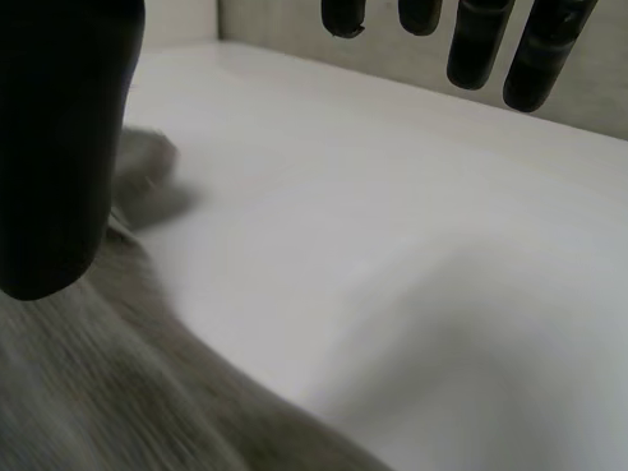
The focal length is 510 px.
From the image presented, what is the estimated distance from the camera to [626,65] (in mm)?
514

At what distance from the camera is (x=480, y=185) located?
16.38 inches

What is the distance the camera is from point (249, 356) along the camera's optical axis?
0.240 meters

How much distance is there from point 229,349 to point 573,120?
0.505 metres

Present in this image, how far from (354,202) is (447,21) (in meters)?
0.376

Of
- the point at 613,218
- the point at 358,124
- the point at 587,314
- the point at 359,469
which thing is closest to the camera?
the point at 359,469

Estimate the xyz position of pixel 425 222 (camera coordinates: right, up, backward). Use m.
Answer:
(0.079, 0.009, -0.356)

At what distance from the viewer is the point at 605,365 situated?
24.8 centimetres

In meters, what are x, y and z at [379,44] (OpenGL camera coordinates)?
(0.094, 0.273, -0.704)

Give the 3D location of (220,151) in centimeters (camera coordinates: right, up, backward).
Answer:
(-8.3, 7.5, -44.5)

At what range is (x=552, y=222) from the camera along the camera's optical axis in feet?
1.207

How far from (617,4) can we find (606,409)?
0.455m

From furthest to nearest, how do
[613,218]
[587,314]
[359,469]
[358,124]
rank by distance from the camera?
1. [358,124]
2. [613,218]
3. [587,314]
4. [359,469]

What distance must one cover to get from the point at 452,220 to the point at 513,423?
0.173 metres

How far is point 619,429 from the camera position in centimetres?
21.6

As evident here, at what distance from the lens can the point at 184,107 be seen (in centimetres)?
54.6

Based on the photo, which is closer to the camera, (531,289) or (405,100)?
(531,289)

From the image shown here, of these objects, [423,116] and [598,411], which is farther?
[423,116]

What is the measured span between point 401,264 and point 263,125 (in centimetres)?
26.1

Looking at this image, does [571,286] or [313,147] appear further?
[313,147]

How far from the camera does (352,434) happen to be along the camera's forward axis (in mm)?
207

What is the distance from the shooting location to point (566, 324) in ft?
0.894

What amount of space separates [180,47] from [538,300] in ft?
2.478
